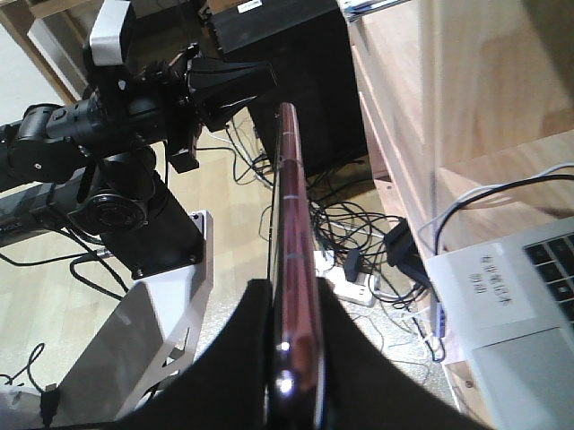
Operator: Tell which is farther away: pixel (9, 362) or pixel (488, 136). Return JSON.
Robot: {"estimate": "pixel (9, 362)"}
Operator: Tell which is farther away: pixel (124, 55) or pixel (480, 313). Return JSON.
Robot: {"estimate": "pixel (480, 313)"}
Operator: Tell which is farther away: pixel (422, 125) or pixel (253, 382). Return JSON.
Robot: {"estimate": "pixel (422, 125)"}
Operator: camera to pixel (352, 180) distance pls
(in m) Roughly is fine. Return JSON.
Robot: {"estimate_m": 1.62}
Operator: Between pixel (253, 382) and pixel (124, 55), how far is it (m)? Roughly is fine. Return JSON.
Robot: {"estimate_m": 0.31}
